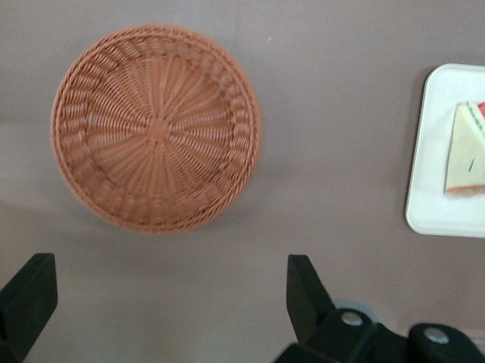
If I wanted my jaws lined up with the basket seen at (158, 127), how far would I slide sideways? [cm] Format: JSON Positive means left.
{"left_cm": 5.4}
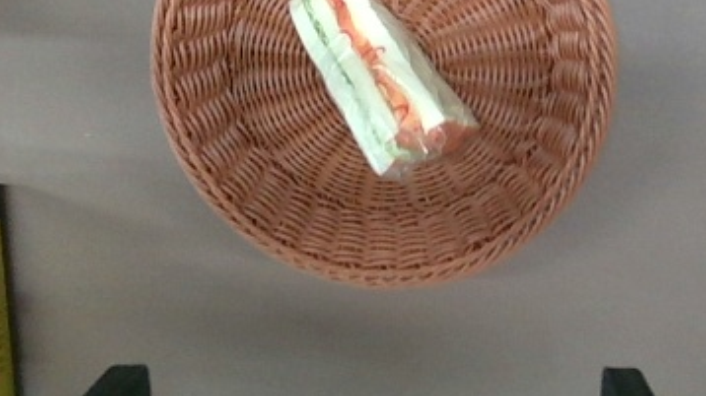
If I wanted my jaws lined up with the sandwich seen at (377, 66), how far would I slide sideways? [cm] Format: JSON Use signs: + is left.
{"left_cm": 2.1}
